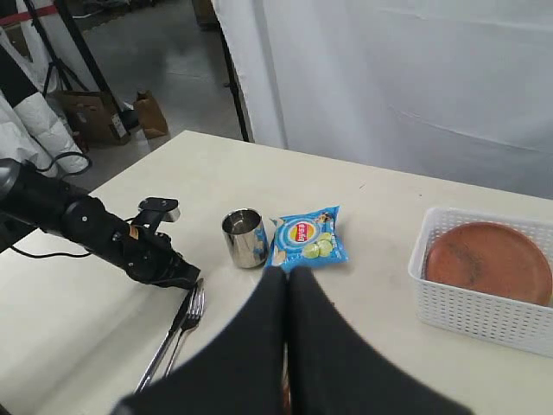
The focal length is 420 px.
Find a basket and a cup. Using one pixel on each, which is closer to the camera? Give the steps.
Basket: pixel (513, 323), depth ~ 48.6 cm
Cup: pixel (243, 224), depth ~ 70.9 cm
Compare the depths: 48.6 < 70.9
Closer to the camera: basket
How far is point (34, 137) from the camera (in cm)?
205.7
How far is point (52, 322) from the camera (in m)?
0.690
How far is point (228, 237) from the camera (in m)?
0.676
